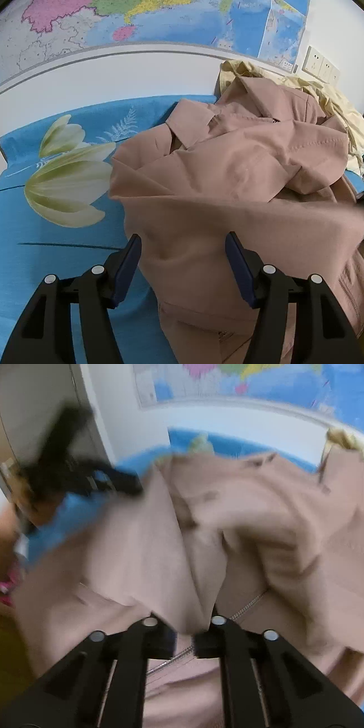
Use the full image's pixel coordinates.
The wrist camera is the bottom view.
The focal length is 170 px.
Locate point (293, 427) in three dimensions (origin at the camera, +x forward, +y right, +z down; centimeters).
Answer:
(21.6, 20.7, -22.3)

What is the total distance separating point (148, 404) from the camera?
0.502 meters

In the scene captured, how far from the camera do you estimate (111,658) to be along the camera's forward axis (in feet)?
0.199

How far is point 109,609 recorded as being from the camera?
0.156 m

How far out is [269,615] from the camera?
0.464 ft

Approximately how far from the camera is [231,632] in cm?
7.0

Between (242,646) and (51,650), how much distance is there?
0.657 ft

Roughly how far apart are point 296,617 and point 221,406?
0.435 m

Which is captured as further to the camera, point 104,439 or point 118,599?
point 104,439

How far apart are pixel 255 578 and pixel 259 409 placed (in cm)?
33.2

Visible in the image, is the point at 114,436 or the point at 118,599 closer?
the point at 118,599

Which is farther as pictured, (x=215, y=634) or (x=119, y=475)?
(x=119, y=475)

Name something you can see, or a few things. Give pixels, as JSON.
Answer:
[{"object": "pink jacket", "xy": [307, 546]}]

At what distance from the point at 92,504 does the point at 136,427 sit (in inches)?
24.98

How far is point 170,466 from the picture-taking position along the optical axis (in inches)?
10.22

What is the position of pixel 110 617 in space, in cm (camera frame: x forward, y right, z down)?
(15.0, -7.1, 7.1)

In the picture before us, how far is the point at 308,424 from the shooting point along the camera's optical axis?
0.189m

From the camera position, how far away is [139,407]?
1.812 ft
